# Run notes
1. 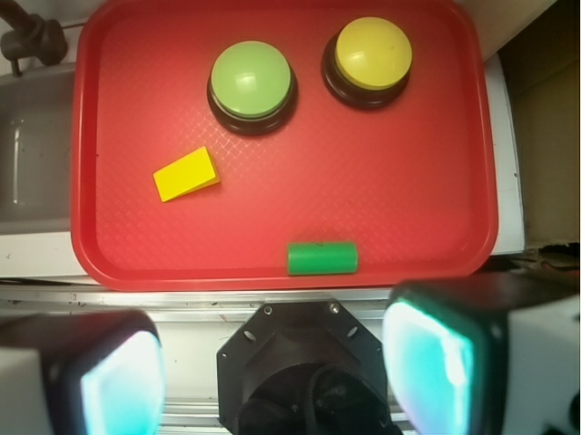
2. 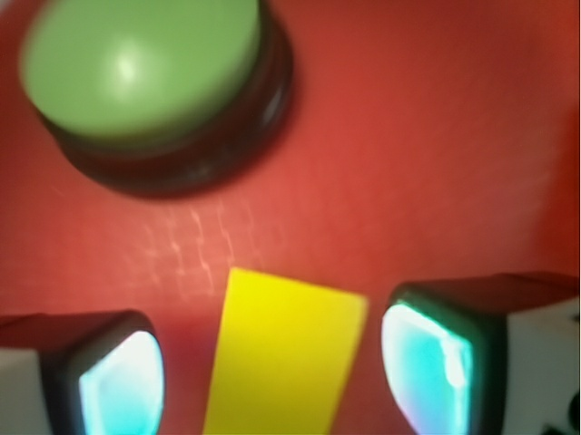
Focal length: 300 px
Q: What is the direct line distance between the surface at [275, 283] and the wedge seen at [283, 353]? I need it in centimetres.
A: Just about 2.1 cm.
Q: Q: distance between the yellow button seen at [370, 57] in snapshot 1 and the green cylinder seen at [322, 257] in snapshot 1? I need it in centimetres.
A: It comes to 18.4 cm.
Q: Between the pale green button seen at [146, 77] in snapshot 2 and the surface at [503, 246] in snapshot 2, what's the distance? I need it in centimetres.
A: About 12.3 cm.
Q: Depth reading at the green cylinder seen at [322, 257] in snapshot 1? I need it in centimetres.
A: I'd say 26.7 cm.
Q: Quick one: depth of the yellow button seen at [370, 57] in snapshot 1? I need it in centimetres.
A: Close to 26.0 cm.
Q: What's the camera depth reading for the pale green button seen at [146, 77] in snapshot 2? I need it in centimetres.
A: It's 7.8 cm away.
